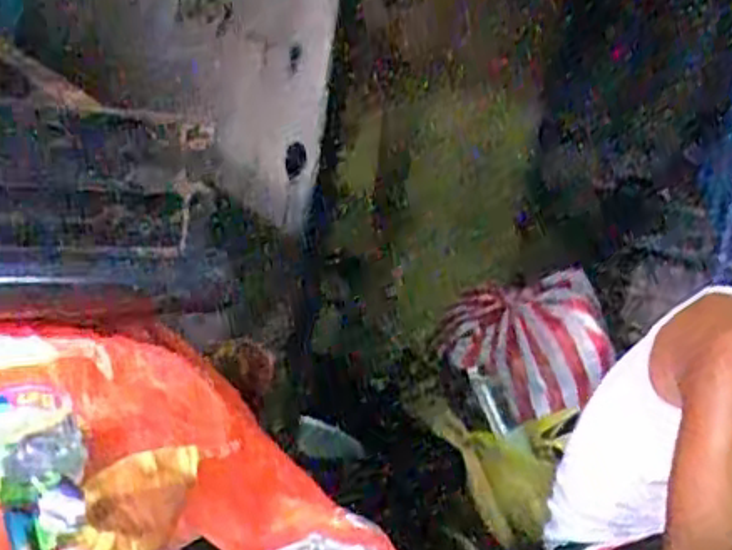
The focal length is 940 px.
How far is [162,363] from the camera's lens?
693mm

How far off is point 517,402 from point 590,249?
1.085ft

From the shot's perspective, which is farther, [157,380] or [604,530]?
[604,530]

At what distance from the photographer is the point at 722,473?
1.03 m

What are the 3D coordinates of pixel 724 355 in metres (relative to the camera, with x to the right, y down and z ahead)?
(0.406, 0.091, 1.062)

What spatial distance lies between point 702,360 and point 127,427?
28.08 inches

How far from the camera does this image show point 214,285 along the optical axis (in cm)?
79.6

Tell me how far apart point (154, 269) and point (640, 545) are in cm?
78.8

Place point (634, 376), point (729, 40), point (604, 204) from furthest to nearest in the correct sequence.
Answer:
point (604, 204) > point (729, 40) > point (634, 376)

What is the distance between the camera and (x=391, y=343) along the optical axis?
1.52 metres

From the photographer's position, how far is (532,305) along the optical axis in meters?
1.71

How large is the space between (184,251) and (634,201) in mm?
1207

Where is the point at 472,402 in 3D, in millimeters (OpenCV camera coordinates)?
(180, 216, 1602)

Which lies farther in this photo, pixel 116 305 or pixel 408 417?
pixel 408 417

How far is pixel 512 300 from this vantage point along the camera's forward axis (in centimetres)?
170.4

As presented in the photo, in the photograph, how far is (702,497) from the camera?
3.408 feet

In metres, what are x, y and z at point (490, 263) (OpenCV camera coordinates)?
(0.222, -0.021, 1.676)

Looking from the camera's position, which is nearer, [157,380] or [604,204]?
[157,380]

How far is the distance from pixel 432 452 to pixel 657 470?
47.1 centimetres

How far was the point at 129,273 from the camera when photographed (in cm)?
71.7

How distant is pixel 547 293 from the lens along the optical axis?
170.9 cm

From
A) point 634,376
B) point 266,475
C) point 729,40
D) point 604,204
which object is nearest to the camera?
point 266,475

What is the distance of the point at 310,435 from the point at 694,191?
848mm
